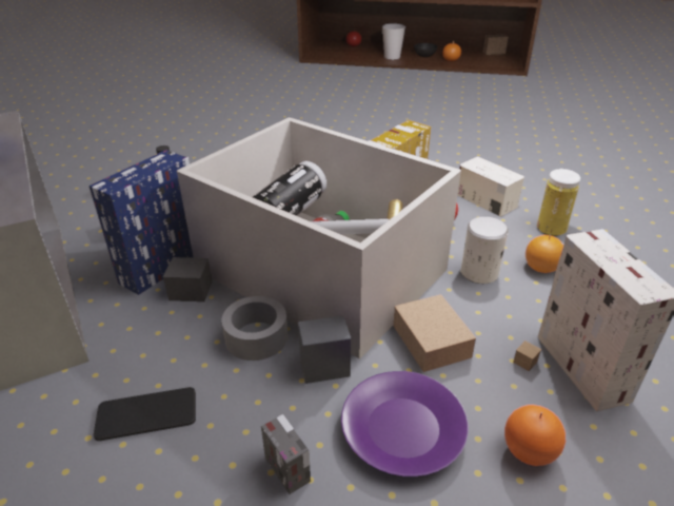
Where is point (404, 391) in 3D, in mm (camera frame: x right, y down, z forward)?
(103, 210, 845)

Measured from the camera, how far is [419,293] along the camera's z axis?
3.370ft

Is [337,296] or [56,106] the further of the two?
[56,106]

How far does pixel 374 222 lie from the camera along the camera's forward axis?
1.002 metres

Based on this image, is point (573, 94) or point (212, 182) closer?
point (212, 182)

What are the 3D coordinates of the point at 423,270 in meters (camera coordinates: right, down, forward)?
(0.157, 0.031, 1.003)

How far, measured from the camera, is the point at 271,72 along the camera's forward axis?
2.102 m

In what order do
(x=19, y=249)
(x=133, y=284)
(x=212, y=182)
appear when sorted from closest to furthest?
(x=19, y=249)
(x=212, y=182)
(x=133, y=284)

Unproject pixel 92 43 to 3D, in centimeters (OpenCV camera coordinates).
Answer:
(-107.1, -91.4, 243.1)

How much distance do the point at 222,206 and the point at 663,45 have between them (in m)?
2.262

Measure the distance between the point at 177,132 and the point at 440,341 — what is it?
1122mm

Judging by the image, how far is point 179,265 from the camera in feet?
3.373

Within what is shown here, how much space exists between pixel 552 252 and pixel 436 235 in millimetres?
238

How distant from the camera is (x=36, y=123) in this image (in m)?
1.713

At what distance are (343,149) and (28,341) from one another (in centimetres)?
64.4

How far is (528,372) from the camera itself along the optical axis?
0.886 m

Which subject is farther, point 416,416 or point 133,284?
point 133,284

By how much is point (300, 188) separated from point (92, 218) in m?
0.559

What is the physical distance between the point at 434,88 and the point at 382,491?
1543 millimetres

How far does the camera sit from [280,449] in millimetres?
694

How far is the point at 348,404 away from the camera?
81.1 centimetres

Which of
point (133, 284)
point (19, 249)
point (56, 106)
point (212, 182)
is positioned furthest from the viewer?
point (56, 106)

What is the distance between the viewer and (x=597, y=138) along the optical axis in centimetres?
160.2
